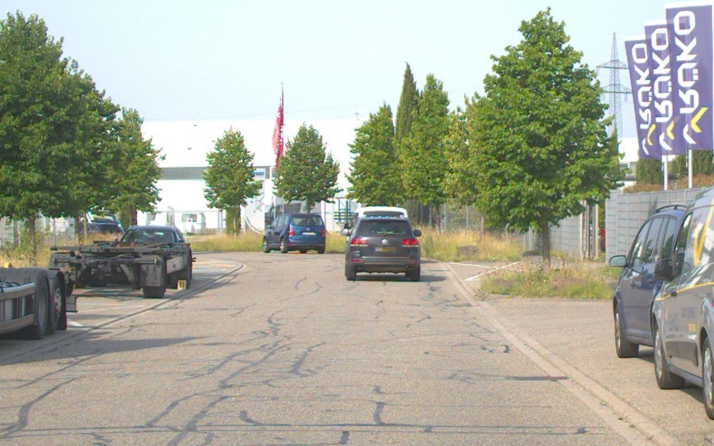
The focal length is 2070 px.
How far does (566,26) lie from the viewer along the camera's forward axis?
43.0 metres

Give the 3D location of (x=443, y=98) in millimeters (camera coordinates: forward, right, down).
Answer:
(76562, 3175, -4590)

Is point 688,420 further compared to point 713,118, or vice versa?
point 713,118

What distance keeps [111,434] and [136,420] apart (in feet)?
3.05

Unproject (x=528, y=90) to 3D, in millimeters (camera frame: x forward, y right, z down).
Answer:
(42121, 3500, -2670)

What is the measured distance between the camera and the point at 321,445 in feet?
46.0

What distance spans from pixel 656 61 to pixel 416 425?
3659 cm

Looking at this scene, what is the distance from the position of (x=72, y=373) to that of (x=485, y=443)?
8.73m

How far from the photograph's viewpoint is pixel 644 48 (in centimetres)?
5092

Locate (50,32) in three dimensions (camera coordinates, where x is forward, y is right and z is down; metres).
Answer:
(47.91, -7.07, -4.37)

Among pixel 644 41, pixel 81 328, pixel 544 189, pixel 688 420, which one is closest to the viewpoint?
pixel 688 420

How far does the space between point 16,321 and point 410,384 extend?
8.72 metres

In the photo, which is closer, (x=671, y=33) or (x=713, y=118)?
(x=713, y=118)

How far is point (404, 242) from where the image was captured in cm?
5266

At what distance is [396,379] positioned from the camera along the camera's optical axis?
20.4 metres

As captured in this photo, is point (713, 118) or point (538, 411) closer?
point (538, 411)

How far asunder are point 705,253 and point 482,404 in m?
2.32

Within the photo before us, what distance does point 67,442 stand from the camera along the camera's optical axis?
569 inches

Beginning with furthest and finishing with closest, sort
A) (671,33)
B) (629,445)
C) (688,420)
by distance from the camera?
(671,33) → (688,420) → (629,445)

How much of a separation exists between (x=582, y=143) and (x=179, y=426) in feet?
90.6

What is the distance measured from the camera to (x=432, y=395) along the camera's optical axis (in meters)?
18.4

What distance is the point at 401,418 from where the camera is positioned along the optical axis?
16121 millimetres

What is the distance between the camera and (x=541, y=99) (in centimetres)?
4200
